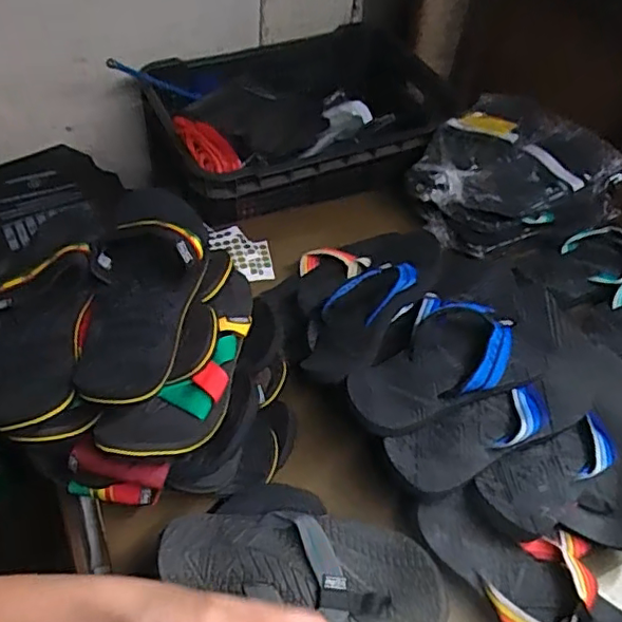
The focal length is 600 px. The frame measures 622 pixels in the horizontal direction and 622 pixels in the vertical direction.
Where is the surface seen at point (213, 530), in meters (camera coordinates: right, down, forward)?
(-0.095, 0.213, 0.572)

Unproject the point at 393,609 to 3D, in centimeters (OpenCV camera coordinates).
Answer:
(7.1, 26.2, 52.5)

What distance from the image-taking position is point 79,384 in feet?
1.705

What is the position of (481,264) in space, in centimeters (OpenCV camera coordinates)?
(21.2, -5.8, 77.4)

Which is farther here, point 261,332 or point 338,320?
point 338,320

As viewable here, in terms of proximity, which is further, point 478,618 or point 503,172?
point 503,172

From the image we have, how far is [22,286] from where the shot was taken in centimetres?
58.7

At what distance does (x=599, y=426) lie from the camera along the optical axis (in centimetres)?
65.2

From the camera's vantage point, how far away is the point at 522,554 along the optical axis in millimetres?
612

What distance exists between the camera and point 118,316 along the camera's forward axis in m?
0.572

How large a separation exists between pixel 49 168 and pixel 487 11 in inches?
35.87

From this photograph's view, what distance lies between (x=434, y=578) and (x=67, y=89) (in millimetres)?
1093

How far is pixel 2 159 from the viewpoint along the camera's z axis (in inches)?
47.08

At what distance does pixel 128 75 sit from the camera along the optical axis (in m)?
1.124

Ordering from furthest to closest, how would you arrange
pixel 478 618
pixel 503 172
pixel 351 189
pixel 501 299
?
pixel 351 189
pixel 503 172
pixel 501 299
pixel 478 618

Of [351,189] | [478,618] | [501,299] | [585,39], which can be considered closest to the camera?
[478,618]

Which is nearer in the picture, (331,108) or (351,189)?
(351,189)

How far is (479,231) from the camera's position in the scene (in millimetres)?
920

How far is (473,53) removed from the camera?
127.1 cm

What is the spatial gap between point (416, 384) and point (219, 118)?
615 millimetres

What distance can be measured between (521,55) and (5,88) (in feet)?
3.297

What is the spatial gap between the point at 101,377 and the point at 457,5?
3.520ft

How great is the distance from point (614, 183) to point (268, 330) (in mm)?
631
